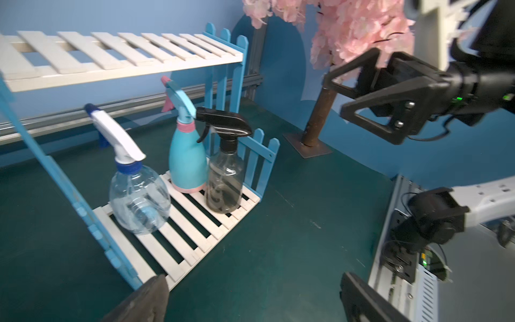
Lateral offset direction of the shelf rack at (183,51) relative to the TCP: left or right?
left
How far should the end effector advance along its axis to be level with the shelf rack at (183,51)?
197 millimeters
